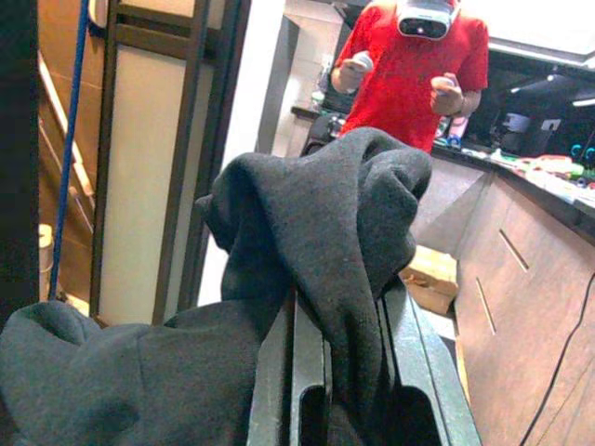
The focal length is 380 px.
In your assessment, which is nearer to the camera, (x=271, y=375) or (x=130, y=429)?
(x=271, y=375)

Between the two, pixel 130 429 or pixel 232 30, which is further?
pixel 232 30

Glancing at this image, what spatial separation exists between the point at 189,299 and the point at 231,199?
3.443 feet

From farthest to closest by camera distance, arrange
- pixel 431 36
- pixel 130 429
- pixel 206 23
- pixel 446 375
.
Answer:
pixel 431 36 > pixel 206 23 > pixel 130 429 > pixel 446 375

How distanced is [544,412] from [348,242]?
0.950 m

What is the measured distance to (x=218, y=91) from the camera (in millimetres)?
912

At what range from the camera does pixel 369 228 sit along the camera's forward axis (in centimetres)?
8.3

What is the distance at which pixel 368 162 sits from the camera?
9.7 cm

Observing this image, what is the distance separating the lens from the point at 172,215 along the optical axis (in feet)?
3.005

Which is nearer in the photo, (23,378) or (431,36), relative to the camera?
(23,378)

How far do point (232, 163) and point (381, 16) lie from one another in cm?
124.6

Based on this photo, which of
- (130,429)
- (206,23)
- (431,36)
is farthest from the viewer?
(431,36)

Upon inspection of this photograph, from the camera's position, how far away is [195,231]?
1.023 meters

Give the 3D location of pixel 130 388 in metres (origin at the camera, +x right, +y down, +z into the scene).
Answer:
(-0.042, 0.043, 0.094)

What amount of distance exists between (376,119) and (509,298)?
70.3 centimetres

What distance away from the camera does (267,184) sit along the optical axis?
91 mm

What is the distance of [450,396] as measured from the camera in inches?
2.49

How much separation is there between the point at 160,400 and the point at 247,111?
1.056 metres

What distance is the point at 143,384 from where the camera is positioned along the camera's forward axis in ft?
0.306

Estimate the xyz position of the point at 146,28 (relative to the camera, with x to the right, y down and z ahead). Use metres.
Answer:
(-0.354, -0.441, 0.864)

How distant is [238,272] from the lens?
0.113 m

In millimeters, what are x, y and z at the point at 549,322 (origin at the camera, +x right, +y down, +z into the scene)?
(597, 249, 885)

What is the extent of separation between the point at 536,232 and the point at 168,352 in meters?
1.292
